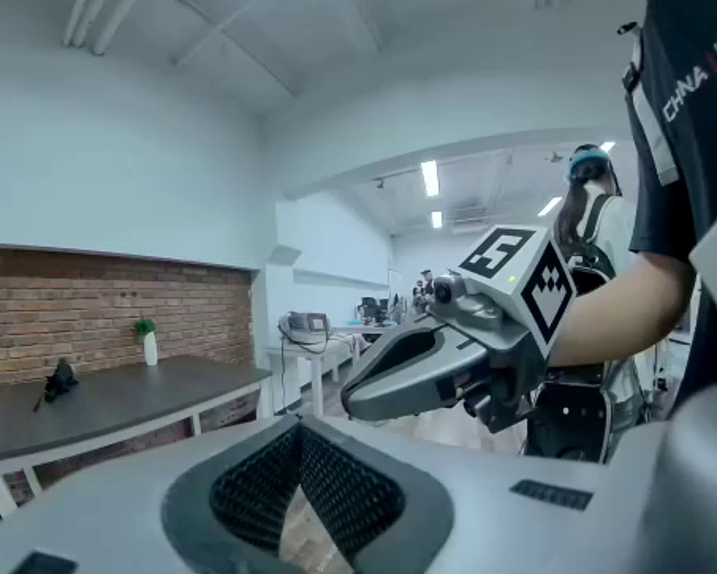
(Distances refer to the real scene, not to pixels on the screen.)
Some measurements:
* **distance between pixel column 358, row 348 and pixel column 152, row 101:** 2.7 metres.
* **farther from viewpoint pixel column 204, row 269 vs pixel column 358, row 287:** Pixel column 358, row 287.
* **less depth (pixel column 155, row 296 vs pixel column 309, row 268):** Pixel column 155, row 296.
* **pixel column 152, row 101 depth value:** 1.1 metres.
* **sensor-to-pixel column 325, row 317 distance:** 1.9 metres.
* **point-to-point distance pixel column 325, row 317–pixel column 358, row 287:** 2.9 metres.
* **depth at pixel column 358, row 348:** 2.3 metres.
